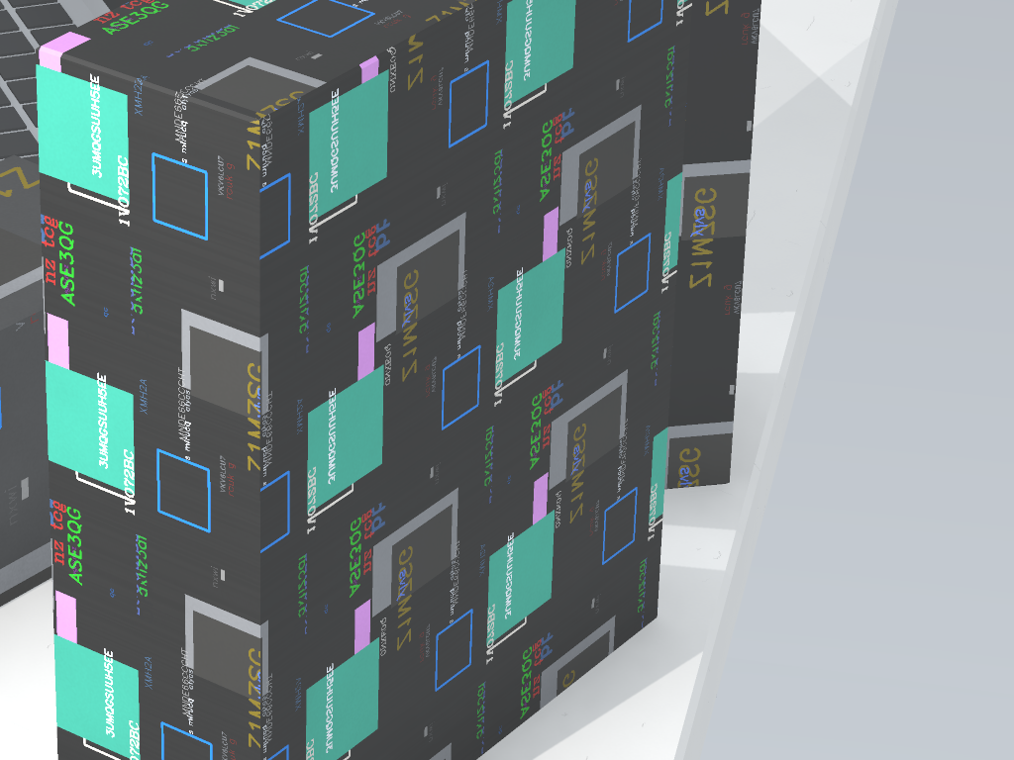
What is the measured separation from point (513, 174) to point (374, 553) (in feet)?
0.311

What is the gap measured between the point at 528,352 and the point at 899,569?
6.086 ft

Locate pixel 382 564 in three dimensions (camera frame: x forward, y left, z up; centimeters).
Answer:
(93.2, 2.9, -4.4)

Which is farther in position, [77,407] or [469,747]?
[469,747]

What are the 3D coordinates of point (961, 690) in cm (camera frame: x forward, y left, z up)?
(265.7, -30.5, -20.9)

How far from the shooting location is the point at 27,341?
1.030 metres

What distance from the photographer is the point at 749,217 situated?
4.181 ft

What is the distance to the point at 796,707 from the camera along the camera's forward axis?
2633mm

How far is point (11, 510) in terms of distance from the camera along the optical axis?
41.24 inches

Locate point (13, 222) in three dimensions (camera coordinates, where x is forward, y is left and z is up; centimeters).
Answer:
(107.2, 13.4, 4.3)

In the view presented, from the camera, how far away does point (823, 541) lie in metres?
2.819

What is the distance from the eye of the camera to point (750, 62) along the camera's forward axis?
1061 millimetres

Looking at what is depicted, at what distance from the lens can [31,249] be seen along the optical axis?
105.8 centimetres

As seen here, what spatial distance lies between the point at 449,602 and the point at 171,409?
11.2 cm

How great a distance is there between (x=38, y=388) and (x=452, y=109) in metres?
0.192

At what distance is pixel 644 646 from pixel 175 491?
0.649 feet

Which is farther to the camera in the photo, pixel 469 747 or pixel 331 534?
pixel 469 747

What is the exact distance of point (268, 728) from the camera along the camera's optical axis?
91.2 cm

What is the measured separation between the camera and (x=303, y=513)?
896 mm

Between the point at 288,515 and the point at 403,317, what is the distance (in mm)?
54
